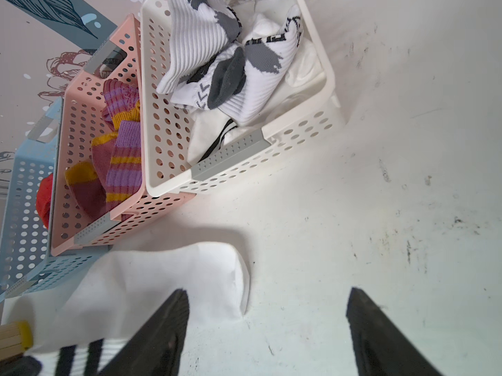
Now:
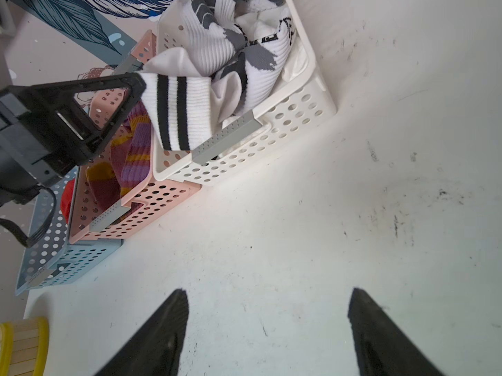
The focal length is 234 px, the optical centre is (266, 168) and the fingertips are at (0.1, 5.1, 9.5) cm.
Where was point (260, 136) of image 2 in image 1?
[265, 151]
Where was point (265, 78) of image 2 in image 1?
[268, 81]
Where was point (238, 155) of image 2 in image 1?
[239, 168]
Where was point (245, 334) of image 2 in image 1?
[250, 352]
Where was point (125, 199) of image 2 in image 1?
[115, 213]
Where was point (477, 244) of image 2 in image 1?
[492, 276]
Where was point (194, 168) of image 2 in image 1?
[191, 182]
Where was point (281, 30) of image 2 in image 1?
[289, 30]
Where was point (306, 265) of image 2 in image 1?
[314, 285]
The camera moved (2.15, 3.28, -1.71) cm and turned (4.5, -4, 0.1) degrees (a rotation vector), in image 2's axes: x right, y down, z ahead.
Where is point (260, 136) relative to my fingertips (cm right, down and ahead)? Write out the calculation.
In image 1: (265, 151)
Lens distortion: small
With the camera's turn undone = (265, 151) rotated by (-4.5, 4, -0.1) degrees = (281, 169)
Shift in y = 169 − 136 = 33 px
Pixels from centre = 169 − 168 = 1 px
Depth = (focal length × move down − pixels from centre × move ahead) / shift = (234 × 3.28 − 1 × (-1.71)) / 33 = (767.52 − (-1.71)) / 33 = 769.23 / 33 = 23.3 cm
Right of the camera ≈ -0.6 cm
Down from the camera ≈ -2.9 cm
From the fingertips = (right, down, depth) − fingertips = (-0.6, -2.9, 23.3) − (0.1, 5.1, 9.5) = (-0.7, -8.0, 13.8) cm
Between the fingers? no
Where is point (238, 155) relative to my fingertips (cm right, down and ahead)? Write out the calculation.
In image 1: (239, 168)
Lens distortion: small
With the camera's turn undone = (239, 168) rotated by (-4.5, 4, -0.1) degrees = (255, 186)
Shift in y = 186 − 155 = 31 px
Pixels from centre = 186 − 168 = 18 px
Depth = (focal length × move down − pixels from centre × move ahead) / shift = (234 × 3.28 − 18 × (-1.71)) / 31 = (767.52 − (-30.78)) / 31 = 798.3 / 31 = 25.8 cm
Right of the camera ≈ -3.1 cm
Down from the camera ≈ -1.2 cm
From the fingertips = (right, down, depth) − fingertips = (-3.1, -1.2, 25.8) − (0.1, 5.1, 9.5) = (-3.2, -6.3, 16.3) cm
Between the fingers? no
